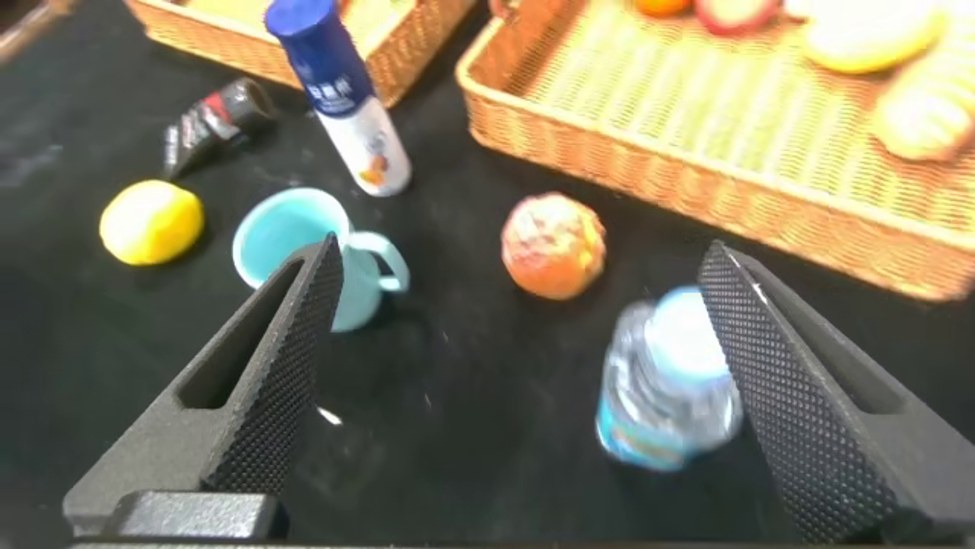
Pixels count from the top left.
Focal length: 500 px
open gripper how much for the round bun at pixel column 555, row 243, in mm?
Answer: 77 millimeters
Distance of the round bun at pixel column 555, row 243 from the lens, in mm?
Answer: 345 millimeters
